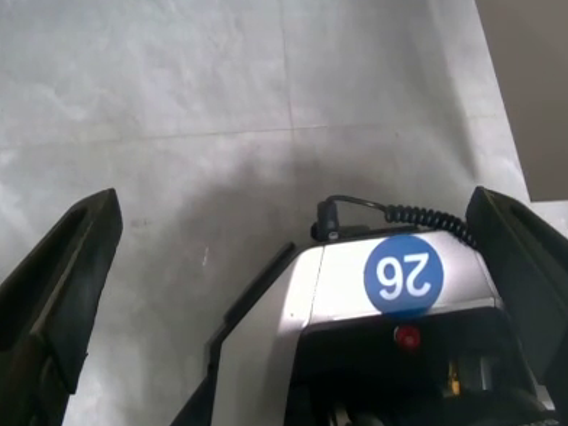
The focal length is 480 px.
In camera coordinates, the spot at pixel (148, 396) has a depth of 0.727 meters.
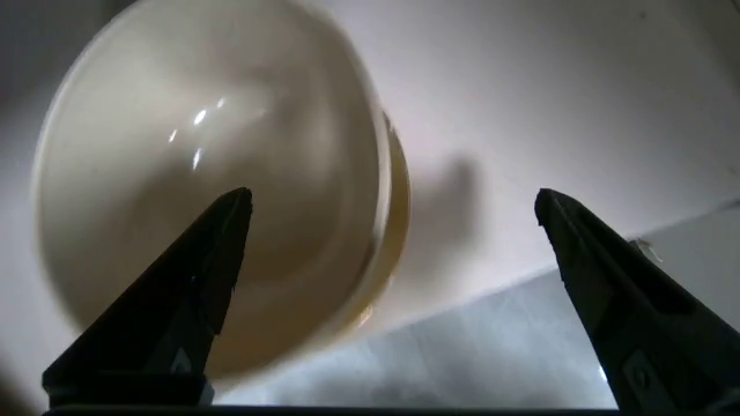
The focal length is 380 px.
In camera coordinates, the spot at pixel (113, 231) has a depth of 0.175 meters.
